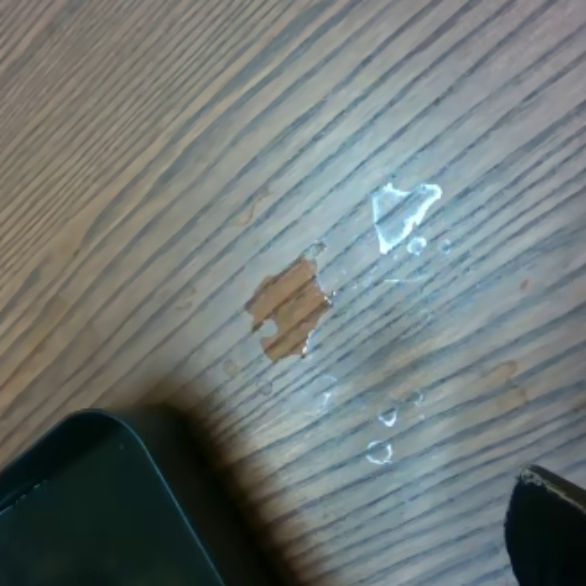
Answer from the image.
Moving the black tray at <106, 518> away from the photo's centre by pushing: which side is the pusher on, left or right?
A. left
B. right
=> B. right
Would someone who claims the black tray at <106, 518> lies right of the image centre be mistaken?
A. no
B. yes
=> B. yes
